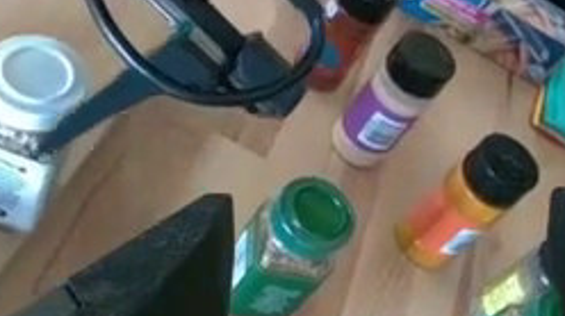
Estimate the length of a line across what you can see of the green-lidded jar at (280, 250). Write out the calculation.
Physical size ≈ 5.0 cm
Edges: (249, 224), (319, 282)
Apparent size = sqrt((319 - 249)^2 + (282 - 224)^2) = 91 px
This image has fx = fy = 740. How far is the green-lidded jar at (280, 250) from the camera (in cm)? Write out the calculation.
Distance = focal length * physical size / apparent size = 740 * 5.0 / 91 = 40.7 cm
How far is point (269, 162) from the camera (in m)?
0.542
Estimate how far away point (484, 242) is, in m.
0.581
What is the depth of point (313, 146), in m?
0.568
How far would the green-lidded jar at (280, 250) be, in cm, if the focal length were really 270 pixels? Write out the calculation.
Distance = focal length * physical size / apparent size = 270 * 5.0 / 91 = 14.8 cm
